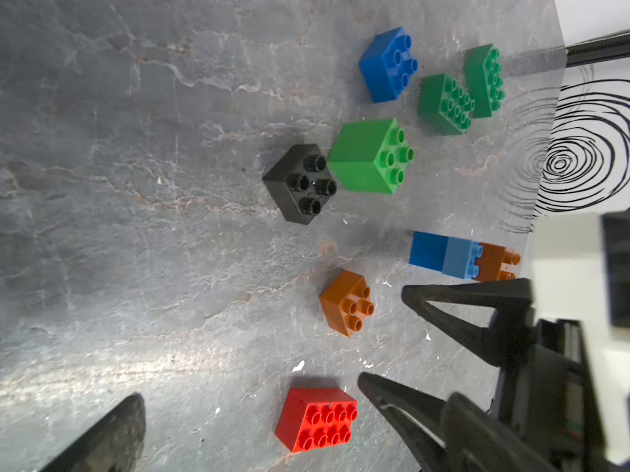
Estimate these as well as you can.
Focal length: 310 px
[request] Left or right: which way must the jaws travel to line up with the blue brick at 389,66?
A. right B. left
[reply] A.
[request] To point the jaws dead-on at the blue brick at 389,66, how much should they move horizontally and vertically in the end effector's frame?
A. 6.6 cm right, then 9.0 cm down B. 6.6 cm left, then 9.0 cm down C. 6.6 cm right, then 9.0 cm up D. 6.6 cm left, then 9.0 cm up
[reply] C.
